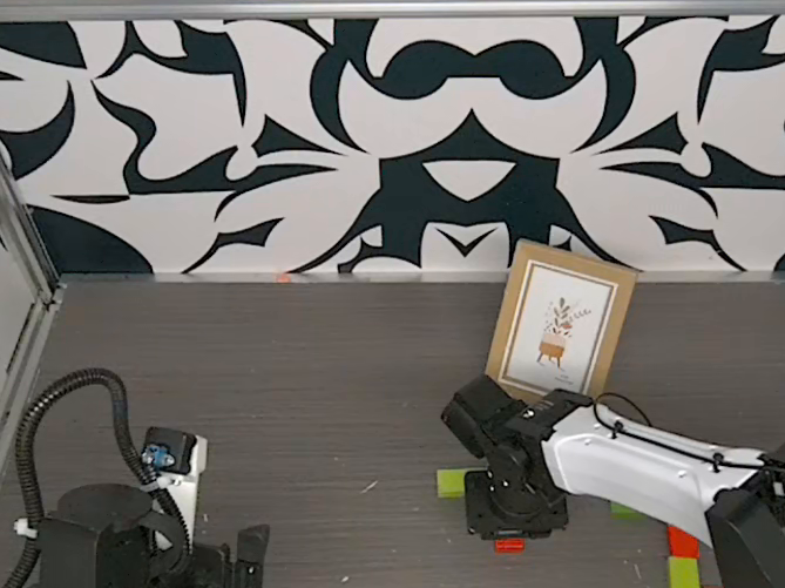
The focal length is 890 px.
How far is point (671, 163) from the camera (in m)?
1.138
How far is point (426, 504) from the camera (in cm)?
101.5
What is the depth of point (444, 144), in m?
1.108
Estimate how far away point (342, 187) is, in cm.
115.7
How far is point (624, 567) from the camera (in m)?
0.963
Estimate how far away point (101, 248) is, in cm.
123.2
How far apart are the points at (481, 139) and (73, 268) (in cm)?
61.3
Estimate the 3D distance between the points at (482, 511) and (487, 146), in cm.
47.7
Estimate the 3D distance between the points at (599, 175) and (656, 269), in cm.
18.6
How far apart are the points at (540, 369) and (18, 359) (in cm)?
70.6
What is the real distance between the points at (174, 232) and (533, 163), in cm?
49.3
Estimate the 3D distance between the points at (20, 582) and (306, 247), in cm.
76.2
